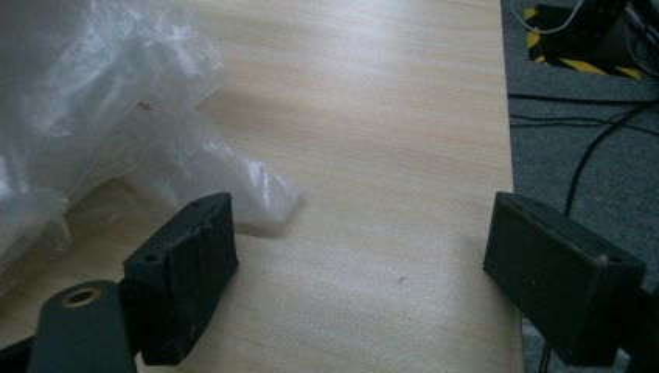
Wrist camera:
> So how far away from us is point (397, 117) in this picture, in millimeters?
154 mm
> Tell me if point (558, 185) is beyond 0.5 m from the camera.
yes
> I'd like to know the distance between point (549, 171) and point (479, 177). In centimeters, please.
107.2 cm
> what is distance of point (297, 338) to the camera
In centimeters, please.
10.8 cm
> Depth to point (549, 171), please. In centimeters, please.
101.9 cm
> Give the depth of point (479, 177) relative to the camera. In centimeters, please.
13.6 cm
